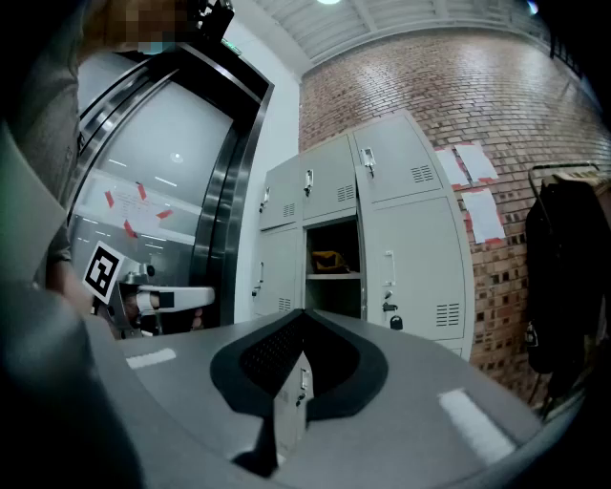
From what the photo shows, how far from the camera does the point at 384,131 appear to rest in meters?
0.50

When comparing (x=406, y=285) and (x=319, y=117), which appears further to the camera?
(x=319, y=117)

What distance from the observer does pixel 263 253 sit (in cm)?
76.1

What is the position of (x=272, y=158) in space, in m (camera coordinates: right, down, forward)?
(-0.268, -0.675, 1.064)

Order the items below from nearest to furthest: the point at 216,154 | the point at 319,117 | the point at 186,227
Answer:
the point at 186,227
the point at 216,154
the point at 319,117

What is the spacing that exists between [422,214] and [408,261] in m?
0.16

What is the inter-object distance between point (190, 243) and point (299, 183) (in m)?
0.71

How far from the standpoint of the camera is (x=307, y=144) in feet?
4.69

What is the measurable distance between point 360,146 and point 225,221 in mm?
776

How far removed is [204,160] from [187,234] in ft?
1.76

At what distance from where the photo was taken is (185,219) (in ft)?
2.29

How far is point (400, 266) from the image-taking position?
39.0 centimetres

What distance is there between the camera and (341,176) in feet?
1.93

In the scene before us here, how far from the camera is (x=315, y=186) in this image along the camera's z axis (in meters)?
0.66

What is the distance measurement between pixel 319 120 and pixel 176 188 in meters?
1.65

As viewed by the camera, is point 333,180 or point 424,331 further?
point 333,180

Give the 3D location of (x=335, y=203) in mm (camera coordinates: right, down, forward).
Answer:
(124, -153, 578)

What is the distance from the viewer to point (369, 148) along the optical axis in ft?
1.74

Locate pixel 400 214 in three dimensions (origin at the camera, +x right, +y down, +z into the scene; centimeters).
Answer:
(31.3, -8.8, 42.2)

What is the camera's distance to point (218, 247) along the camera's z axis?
2.384ft

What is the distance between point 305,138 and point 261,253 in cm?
148.2

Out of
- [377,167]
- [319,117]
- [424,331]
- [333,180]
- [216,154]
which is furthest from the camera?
[319,117]
